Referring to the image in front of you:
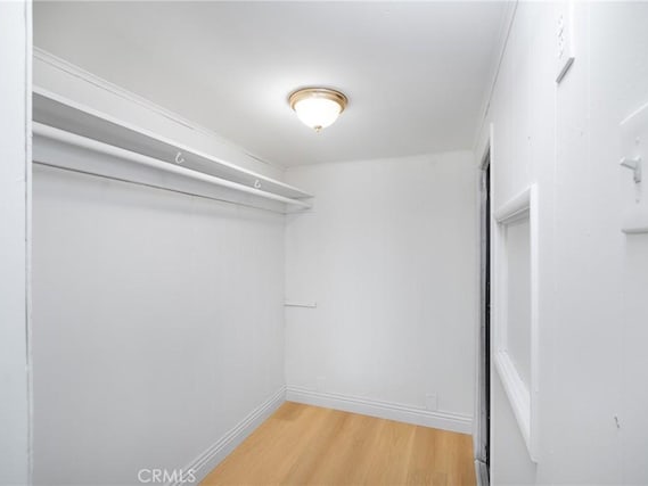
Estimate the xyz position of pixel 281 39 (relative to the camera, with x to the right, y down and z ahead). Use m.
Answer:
(-0.17, -0.82, 1.31)

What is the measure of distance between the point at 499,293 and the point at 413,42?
42.4 inches

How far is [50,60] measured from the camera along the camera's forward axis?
143 cm

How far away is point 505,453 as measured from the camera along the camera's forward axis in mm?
1156

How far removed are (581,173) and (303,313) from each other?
2.96m

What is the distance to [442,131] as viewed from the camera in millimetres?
2302

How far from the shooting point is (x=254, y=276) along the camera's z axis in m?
2.86

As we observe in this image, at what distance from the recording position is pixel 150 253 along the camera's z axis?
1.87 metres

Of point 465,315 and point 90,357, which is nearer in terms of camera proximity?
point 90,357

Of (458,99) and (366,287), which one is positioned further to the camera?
(366,287)

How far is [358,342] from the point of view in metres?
3.07

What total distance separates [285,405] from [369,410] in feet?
2.73

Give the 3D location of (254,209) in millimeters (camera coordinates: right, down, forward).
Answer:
(-602, -287, 2843)

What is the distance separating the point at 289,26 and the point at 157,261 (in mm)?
1424

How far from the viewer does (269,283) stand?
308 cm

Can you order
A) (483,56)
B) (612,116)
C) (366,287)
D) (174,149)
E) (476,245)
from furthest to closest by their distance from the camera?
(366,287)
(476,245)
(174,149)
(483,56)
(612,116)

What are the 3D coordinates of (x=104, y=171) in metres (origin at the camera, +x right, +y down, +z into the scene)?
(-1.05, -0.34, 1.59)

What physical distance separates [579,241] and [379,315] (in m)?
2.56

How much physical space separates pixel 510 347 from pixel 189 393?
6.35ft

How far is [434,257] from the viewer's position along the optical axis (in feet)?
9.24

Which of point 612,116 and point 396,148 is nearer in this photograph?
point 612,116

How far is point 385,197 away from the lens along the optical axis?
3.00m

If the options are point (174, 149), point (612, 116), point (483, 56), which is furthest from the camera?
point (174, 149)
